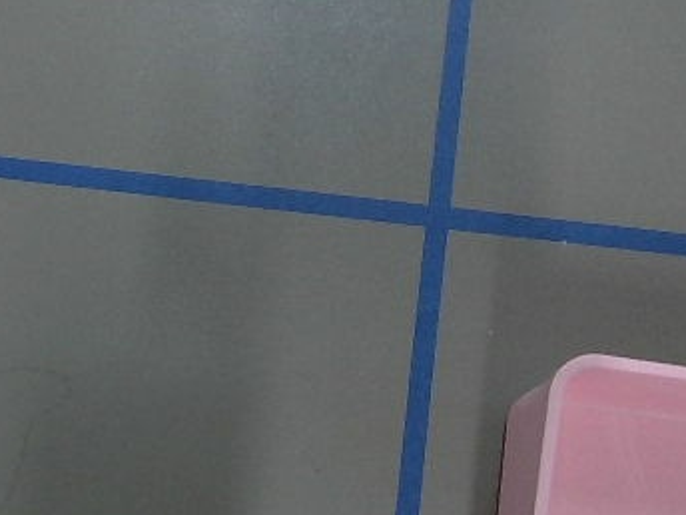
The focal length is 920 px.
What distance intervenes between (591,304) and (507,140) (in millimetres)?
83

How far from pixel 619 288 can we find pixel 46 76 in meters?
0.28

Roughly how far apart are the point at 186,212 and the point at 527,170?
156mm

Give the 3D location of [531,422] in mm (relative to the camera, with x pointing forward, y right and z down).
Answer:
(343, 68, 60)

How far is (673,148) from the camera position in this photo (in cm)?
43.3

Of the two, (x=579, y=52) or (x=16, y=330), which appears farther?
(x=579, y=52)

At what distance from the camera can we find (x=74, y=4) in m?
0.43

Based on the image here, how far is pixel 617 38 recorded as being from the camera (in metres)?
0.44

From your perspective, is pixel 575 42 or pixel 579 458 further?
pixel 575 42

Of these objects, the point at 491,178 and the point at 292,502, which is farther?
the point at 491,178

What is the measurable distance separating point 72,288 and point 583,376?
8.71 inches

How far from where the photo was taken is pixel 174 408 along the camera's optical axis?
402 mm

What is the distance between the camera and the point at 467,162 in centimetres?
42.8

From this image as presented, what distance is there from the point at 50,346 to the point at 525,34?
0.26m

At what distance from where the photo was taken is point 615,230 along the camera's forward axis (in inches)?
16.73

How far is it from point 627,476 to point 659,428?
25 mm

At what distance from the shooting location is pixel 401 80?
43.3 centimetres

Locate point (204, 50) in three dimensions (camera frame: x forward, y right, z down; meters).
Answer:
(0.431, -0.065, -0.097)

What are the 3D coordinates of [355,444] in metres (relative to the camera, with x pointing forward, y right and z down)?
(0.403, 0.005, 0.081)

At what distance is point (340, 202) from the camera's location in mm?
422

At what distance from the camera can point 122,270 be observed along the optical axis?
0.41 m
